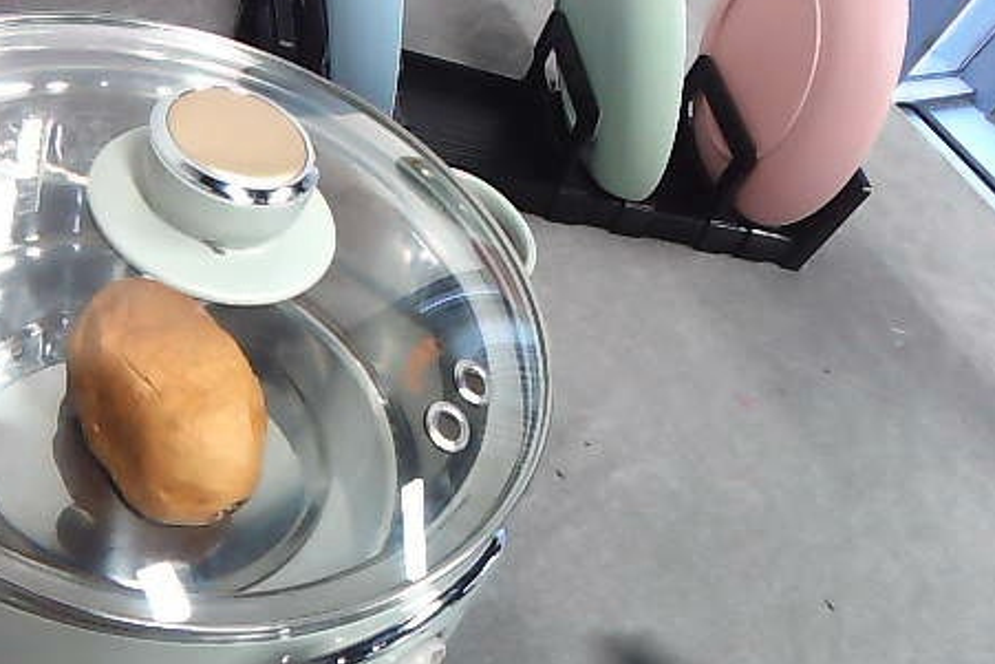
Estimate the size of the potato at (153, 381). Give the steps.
Actual span ≈ 8.8 cm
Endpoints: (95, 294), (237, 507)
Span in pixels = √((237 − 95)² + (507 − 294)²) = 256 px
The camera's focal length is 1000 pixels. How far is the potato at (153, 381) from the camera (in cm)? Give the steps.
Depth = focal length × actual span ÷ span in pixels = 1000 × 8.8 ÷ 256 = 34.4 cm
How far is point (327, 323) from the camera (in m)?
0.441
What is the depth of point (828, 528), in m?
0.581
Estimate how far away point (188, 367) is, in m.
0.338
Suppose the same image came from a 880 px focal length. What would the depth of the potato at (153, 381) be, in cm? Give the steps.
Depth = focal length × actual span ÷ span in pixels = 880 × 8.8 ÷ 256 = 30.3 cm
